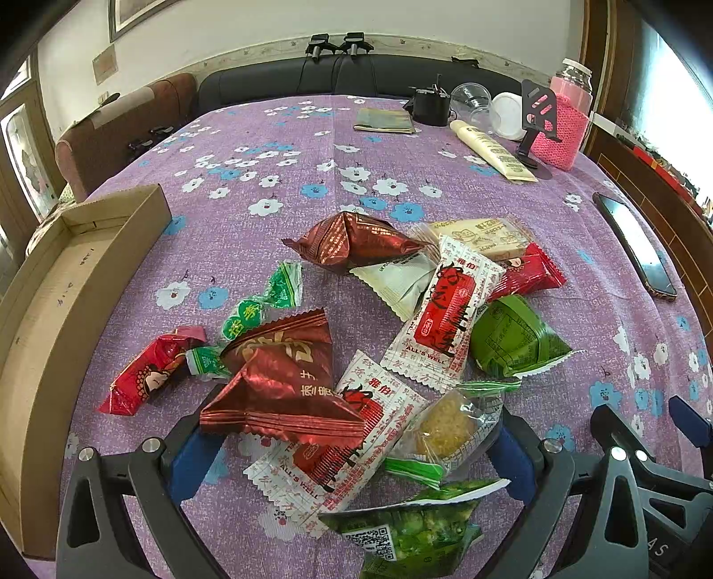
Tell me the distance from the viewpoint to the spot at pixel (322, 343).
0.102 metres.
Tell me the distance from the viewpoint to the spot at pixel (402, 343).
0.125 metres.
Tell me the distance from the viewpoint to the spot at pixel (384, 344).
0.128 metres.
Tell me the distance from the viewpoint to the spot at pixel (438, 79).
0.905 metres.
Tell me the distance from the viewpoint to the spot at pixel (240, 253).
0.165 metres.
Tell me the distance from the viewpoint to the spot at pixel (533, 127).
0.233 metres.
